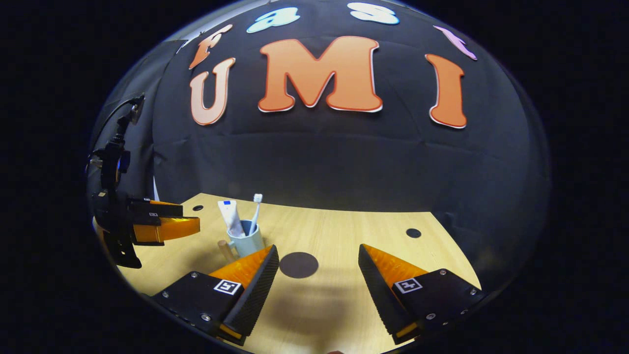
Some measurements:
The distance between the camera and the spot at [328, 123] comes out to 42.6 cm.
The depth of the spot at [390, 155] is 43.9 cm.
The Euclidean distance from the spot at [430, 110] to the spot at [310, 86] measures 36.8 cm.
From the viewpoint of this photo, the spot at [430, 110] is 33.8 cm away.
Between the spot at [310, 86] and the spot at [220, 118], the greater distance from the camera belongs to the spot at [220, 118].
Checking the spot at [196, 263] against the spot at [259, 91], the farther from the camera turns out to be the spot at [259, 91].
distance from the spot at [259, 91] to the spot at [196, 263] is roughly 60.2 cm
